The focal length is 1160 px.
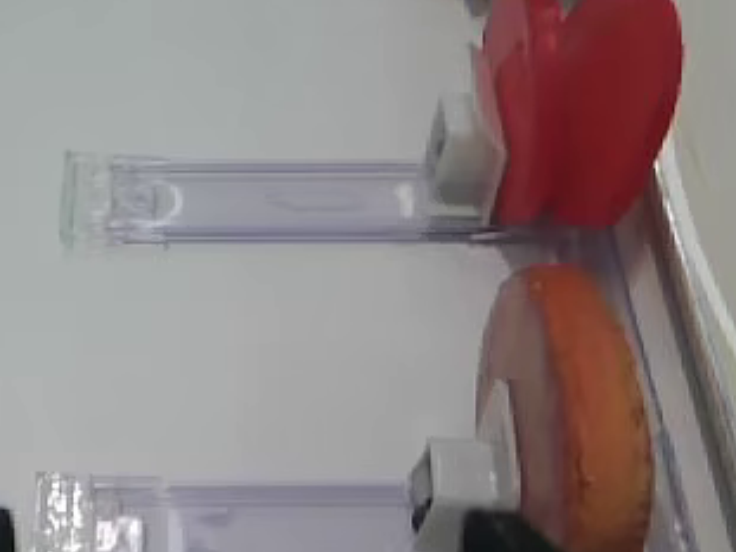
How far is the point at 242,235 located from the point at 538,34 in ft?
0.38

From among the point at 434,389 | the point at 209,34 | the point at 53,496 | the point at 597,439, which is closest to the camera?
the point at 597,439

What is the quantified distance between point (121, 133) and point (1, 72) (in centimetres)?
5.7

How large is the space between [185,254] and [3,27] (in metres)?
0.13

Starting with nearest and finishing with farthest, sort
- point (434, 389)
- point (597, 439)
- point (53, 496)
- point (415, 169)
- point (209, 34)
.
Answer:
point (597, 439)
point (53, 496)
point (434, 389)
point (415, 169)
point (209, 34)

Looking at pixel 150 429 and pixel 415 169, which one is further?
pixel 415 169

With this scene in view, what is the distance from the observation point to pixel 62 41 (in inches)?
17.44

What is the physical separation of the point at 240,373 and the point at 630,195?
13.0 centimetres

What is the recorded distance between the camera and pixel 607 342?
0.26m

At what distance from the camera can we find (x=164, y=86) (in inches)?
17.09

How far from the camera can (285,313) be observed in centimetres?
37.8

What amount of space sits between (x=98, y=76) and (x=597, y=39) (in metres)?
0.19

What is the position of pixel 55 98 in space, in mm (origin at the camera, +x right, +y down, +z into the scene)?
(-117, -67, 425)

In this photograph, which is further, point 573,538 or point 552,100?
point 552,100

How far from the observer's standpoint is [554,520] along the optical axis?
0.848 ft

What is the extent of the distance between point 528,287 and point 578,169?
0.275 feet

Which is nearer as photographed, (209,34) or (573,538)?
(573,538)

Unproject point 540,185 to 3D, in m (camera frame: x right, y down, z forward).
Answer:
(0.052, -0.027, 0.361)

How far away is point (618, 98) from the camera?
0.35 m

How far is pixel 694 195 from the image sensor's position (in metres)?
0.42

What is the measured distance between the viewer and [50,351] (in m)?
0.36

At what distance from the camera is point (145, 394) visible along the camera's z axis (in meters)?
0.35

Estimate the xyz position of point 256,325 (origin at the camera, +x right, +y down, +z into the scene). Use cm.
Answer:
(-3.6, 1.6, 37.5)
